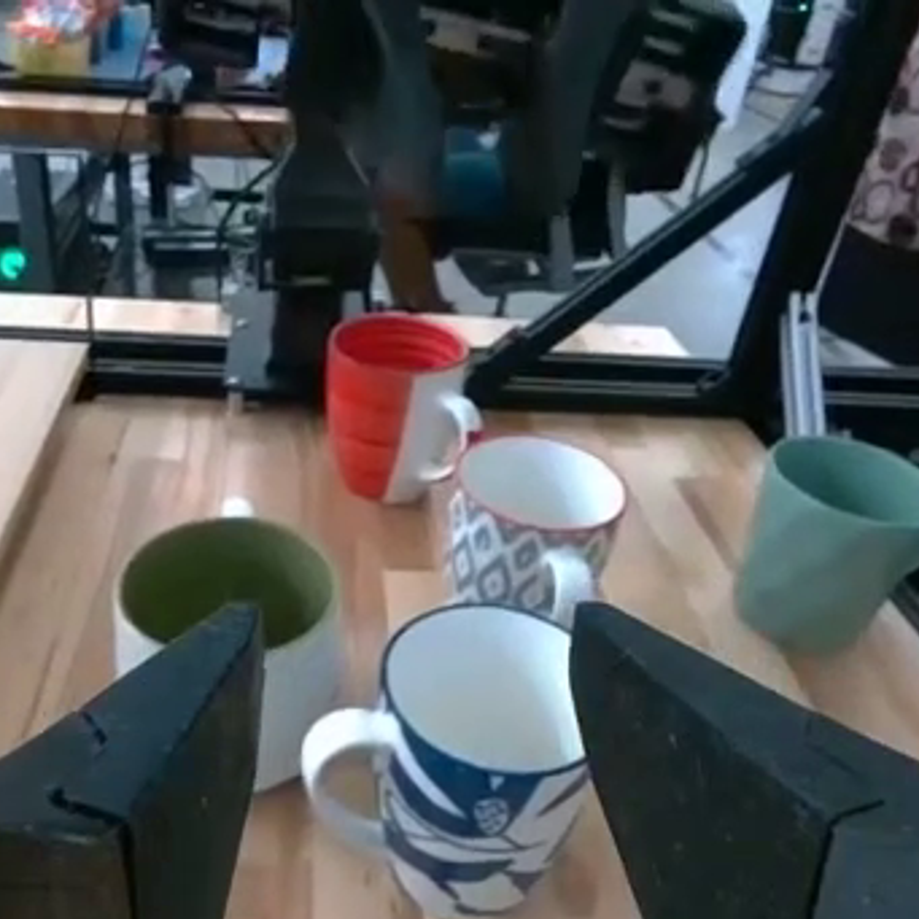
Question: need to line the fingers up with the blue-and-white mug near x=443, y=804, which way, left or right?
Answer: right

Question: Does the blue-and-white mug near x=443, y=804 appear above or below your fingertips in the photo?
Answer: below

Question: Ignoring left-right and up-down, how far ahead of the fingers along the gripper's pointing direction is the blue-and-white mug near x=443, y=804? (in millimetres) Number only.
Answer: 144

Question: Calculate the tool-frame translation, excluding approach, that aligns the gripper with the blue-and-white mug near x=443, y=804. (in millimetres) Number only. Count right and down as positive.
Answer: (20, 144)

